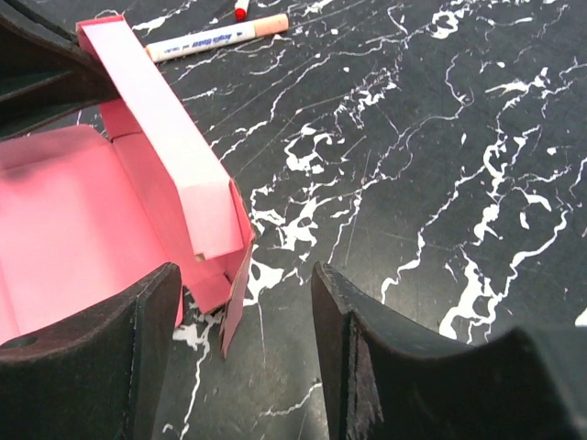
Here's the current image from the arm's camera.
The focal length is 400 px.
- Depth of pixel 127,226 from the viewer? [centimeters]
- 22.6 centimeters
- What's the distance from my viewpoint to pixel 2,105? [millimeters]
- 188 millimeters
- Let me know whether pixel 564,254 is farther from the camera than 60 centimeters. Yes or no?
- No
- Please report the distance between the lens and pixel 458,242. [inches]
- 9.4 inches
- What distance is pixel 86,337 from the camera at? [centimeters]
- 7.3 centimeters
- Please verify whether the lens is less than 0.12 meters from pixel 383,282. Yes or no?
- No
